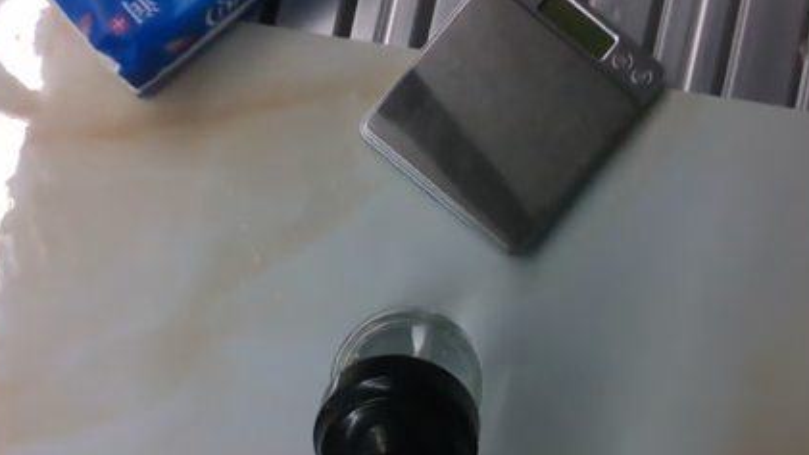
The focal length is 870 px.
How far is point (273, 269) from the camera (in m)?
0.446
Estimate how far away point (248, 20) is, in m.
0.454
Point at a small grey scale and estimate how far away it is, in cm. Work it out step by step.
Pixel: (502, 119)
Opposite edges: (436, 198), (591, 12)
Apparent span = sqrt((591 - 436)^2 + (198 - 12)^2) = 242 px
Physical span: about 12.4 cm
Distance from the camera = focal length * physical span / apparent span = 870 * 12.4 / 242 = 44.6 cm
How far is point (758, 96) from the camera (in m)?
0.455
